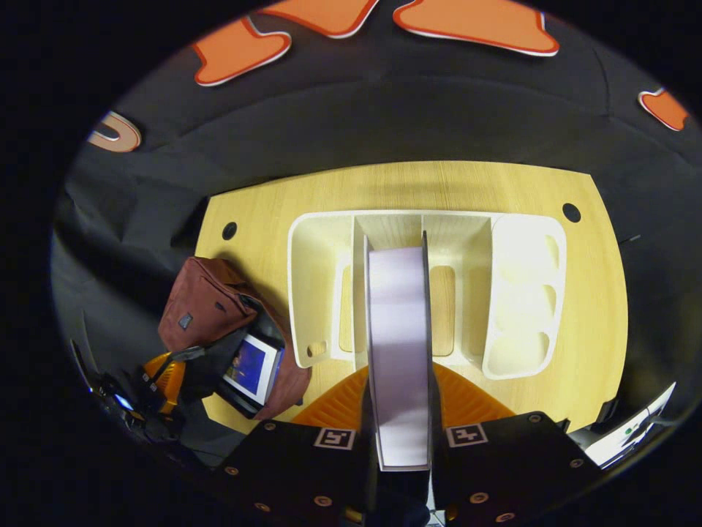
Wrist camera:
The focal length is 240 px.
[request] Estimate depth: the point at (321,197). (Unit: millimetres) Roughly is fine.
[reply] 524 millimetres
[request] Estimate depth: the bookshelf at pixel (319,293). (Unit: millimetres) Roughly is fine.
[reply] 389 millimetres
[request] Estimate depth: the blue-covered book at pixel (250,366). (Unit: millimetres) Roughly is fine.
[reply] 416 millimetres
[request] Estimate depth: the point at (474,196). (Unit: millimetres) Roughly is fine.
[reply] 429 millimetres
[request] Estimate depth: the bag at pixel (205,315). (Unit: millimetres) Roughly is fine.
[reply] 430 millimetres
[request] Estimate depth: the white book at pixel (400,322). (Unit: millimetres) Roughly is fine.
[reply] 113 millimetres
[request] Compare the depth of the point at (438,417) and the point at (436,187). Which is farther?
[reply] the point at (436,187)
[request] Please give distance of the bookshelf at pixel (319,293) from the blue-covered book at pixel (250,366). (Unit: millimetres) Roughly is fine.
[reply] 243 millimetres
